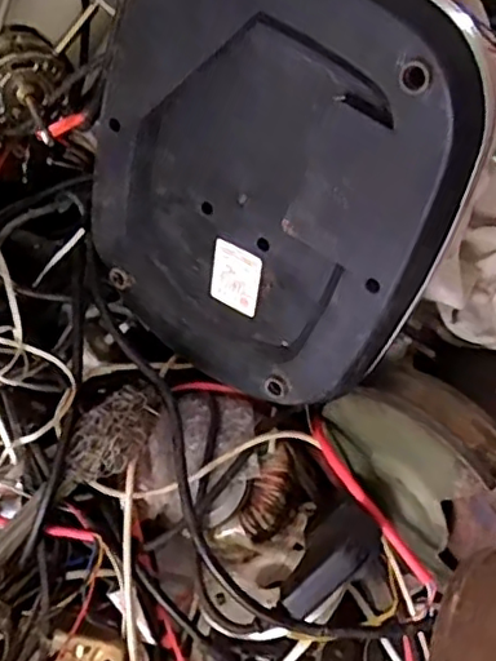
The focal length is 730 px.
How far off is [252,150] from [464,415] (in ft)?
0.706

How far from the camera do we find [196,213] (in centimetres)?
49.4

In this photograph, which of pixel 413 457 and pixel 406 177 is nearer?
pixel 406 177

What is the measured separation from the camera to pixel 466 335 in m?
0.537

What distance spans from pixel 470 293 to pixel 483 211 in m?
0.090

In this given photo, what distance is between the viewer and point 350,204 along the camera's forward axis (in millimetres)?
418

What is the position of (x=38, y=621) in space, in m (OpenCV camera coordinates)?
(-0.133, 0.185, 0.467)

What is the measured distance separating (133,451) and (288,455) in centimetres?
11.4

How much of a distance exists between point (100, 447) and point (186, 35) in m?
0.266

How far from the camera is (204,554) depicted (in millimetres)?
469

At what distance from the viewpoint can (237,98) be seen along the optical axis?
440 millimetres

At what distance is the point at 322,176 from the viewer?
420 mm

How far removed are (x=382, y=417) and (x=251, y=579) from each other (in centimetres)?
16.2

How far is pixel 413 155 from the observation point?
1.263ft

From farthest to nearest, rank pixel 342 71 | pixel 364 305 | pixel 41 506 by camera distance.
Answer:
pixel 41 506 > pixel 364 305 > pixel 342 71

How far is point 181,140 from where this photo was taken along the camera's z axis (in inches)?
18.65

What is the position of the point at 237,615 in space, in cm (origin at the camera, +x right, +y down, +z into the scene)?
(-0.7, 18.6, 47.5)

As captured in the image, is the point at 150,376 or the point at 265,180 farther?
the point at 150,376

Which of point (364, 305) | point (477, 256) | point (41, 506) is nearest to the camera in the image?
point (364, 305)

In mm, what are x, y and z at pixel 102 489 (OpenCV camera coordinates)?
(-100, 110, 505)

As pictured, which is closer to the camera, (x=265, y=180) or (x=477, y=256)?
(x=265, y=180)

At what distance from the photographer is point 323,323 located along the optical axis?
1.534 ft

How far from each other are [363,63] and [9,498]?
0.373m
